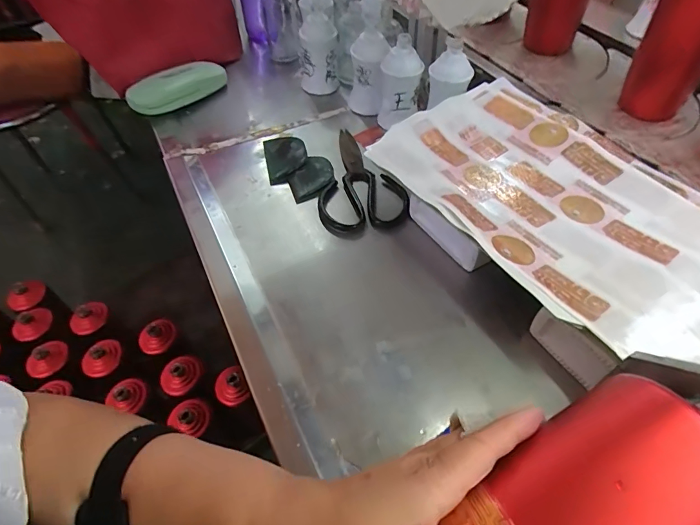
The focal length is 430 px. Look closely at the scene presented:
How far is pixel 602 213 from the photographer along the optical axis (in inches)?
16.29

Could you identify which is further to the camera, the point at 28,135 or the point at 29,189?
the point at 28,135

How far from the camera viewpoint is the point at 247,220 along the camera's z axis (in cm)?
48.6

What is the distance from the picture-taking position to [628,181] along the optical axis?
0.430 metres

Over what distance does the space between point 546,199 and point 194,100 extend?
1.658 feet

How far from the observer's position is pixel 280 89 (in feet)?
2.282

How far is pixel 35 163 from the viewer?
154.3 centimetres

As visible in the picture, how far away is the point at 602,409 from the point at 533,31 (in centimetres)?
62.6

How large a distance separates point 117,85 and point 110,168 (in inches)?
35.95

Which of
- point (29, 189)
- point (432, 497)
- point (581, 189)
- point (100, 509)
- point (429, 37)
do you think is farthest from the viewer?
point (29, 189)

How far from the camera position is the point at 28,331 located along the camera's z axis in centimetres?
86.7

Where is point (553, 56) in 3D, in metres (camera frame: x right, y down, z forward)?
(0.323, -0.327, 0.674)

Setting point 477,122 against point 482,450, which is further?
point 477,122

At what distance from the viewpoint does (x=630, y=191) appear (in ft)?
1.390

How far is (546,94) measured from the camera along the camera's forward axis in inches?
23.58

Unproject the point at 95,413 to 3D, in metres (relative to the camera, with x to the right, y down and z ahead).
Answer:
(-0.175, 0.103, 0.292)

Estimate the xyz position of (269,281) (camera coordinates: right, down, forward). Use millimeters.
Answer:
(-87, 20, 456)

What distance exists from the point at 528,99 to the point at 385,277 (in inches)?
11.41

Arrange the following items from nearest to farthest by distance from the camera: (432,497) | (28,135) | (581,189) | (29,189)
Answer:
1. (432,497)
2. (581,189)
3. (29,189)
4. (28,135)

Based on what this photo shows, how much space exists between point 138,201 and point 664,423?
1.525 meters

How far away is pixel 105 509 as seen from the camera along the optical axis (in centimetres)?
24.7

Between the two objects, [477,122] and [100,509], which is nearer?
[100,509]

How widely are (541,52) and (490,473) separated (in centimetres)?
66.8
